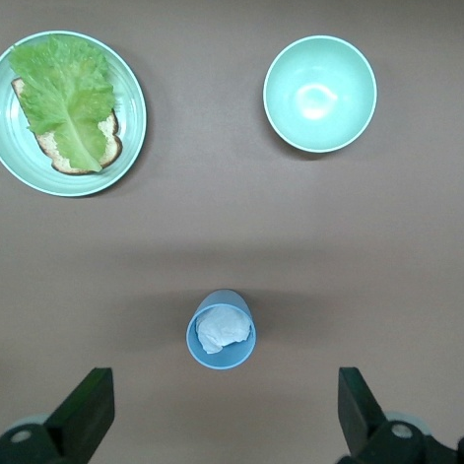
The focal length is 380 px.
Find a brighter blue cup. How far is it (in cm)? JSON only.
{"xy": [235, 353], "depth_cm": 46.8}
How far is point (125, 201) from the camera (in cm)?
51.1
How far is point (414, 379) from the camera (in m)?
0.564
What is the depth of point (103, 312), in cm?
53.1
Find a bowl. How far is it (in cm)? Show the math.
Position in the image: (319, 87)
Edge pixels: (320, 35), (320, 152)
Apparent span = 152 − 35 = 117 px
Physical span ≈ 13.6 cm
Distance = focal length × physical span ÷ apparent span = 380 × 13.6 ÷ 117 = 44.2 cm
